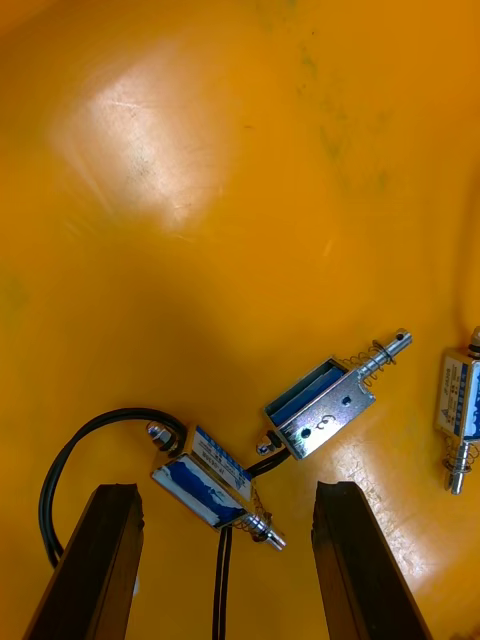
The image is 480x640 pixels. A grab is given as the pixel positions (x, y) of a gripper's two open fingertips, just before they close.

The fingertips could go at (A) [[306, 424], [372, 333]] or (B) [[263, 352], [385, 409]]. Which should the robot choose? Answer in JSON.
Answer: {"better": "B", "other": "too_narrow"}

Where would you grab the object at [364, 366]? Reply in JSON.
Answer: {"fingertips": [[310, 336], [365, 419]]}

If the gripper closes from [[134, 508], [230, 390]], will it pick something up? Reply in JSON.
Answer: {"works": true}

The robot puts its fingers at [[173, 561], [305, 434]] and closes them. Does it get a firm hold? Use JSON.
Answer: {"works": false, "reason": "blocked"}

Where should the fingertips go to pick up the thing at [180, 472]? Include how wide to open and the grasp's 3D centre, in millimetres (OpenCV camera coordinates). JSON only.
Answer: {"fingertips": [[172, 505], [242, 430]], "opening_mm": 32, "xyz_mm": [-7, 49, 122]}

